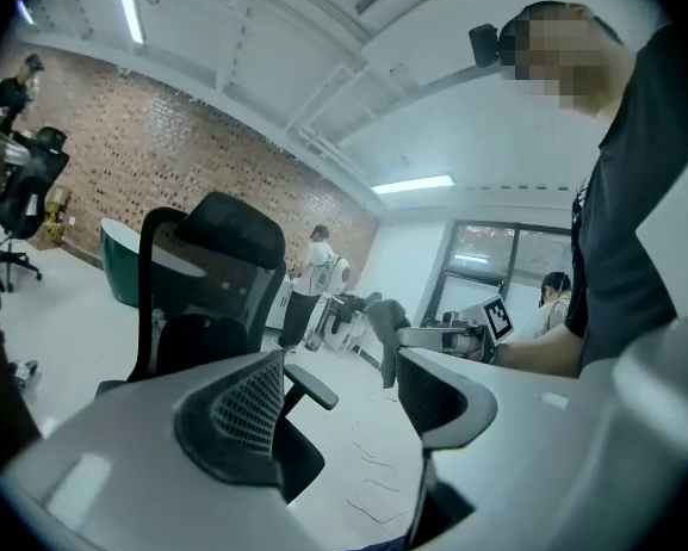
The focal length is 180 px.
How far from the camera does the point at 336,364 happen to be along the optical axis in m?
2.359

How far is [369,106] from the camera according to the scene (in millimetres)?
1515

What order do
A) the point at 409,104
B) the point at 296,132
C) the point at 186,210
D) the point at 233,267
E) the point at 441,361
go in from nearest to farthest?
1. the point at 441,361
2. the point at 233,267
3. the point at 409,104
4. the point at 186,210
5. the point at 296,132

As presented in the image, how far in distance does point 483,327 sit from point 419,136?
7.760 ft

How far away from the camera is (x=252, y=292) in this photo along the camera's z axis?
0.628 meters

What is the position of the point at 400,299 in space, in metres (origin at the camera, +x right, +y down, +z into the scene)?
(0.901, 0.398, 2.825)

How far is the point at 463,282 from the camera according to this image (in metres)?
2.461

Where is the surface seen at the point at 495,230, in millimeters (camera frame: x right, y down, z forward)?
(2300, -657, 2217)

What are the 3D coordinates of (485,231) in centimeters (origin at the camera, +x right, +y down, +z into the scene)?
(219.8, -65.5, 232.5)

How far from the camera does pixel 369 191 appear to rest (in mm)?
3089

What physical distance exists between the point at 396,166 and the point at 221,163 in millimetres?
2457

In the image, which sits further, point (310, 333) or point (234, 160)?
point (310, 333)

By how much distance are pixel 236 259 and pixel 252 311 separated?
209 millimetres

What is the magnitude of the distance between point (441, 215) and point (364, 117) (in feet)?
6.313

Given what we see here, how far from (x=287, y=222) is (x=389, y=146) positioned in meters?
1.789

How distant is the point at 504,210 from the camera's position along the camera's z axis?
2054 mm

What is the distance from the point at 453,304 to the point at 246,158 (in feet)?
11.953

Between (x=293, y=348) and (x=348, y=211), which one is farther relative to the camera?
(x=348, y=211)

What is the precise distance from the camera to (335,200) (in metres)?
2.942

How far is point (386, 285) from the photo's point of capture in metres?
3.084

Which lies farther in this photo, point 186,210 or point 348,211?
point 348,211

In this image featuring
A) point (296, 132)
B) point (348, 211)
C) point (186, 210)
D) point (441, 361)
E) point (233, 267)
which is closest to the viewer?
point (441, 361)

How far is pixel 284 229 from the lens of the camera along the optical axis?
2542 mm
